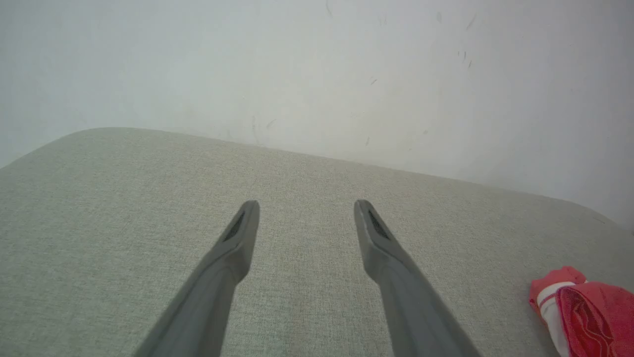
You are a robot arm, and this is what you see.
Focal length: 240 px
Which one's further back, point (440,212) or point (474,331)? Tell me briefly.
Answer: Given point (440,212) and point (474,331), the farther one from the lens is point (440,212).
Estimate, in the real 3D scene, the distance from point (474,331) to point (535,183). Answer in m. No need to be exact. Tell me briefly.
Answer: The segment joining point (474,331) and point (535,183) has a length of 0.65 metres.
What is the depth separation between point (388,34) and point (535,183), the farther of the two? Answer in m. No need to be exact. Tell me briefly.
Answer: From the viewpoint, point (535,183) is farther than point (388,34) by approximately 0.18 metres.
